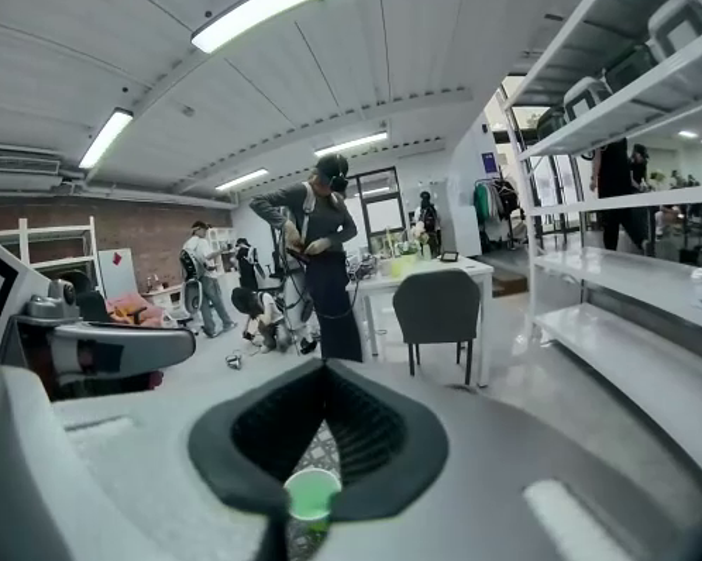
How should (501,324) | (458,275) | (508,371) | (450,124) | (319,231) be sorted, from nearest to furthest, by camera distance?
(458,275) < (319,231) < (508,371) < (501,324) < (450,124)

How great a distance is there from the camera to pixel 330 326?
3.915 feet

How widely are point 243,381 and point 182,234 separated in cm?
387.1

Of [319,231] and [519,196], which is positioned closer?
[319,231]

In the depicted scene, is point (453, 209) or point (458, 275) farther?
point (453, 209)

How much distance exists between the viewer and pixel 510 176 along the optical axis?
3.940 metres

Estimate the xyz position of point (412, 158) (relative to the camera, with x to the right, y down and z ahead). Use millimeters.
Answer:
(1425, -2673, 4232)

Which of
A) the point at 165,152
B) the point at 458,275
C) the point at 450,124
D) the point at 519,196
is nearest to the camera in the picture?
the point at 458,275

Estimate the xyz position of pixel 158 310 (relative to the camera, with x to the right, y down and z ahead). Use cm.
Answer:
(-259.4, 49.2, 224.0)

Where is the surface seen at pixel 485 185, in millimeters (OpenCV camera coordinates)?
(2825, -1874, 3793)

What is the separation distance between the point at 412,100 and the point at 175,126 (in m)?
3.280

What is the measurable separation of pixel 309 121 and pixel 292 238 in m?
2.668

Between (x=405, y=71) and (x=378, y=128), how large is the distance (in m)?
1.431

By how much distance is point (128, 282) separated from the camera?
219.5 centimetres

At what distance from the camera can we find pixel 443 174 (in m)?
4.171

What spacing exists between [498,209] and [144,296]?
6784 mm

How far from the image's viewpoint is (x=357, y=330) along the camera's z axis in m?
1.252

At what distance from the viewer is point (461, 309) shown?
989 mm

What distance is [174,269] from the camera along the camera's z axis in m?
3.470

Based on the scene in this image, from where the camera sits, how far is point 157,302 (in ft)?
8.973

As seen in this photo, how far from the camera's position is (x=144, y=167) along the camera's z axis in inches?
88.88

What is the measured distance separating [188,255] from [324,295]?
8.068 ft

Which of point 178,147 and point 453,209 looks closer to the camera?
point 178,147
